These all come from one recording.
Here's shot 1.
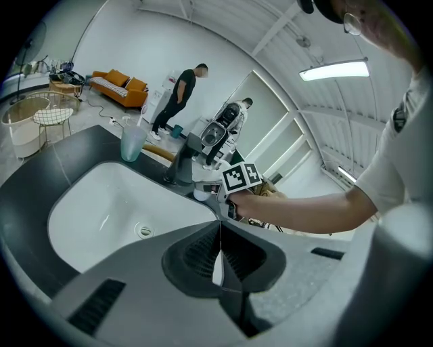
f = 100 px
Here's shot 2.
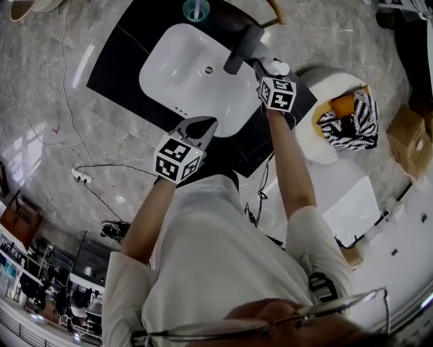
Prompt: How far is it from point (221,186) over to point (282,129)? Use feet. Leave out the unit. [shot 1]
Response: 11.6

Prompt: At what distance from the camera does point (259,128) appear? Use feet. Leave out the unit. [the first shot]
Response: 9.5

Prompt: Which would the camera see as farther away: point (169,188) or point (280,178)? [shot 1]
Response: point (280,178)

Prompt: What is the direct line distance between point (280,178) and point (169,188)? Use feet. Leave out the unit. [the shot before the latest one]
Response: 15.1

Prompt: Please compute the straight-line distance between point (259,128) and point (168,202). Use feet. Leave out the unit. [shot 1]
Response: 10.8

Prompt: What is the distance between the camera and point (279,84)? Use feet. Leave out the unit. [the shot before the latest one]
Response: 6.4

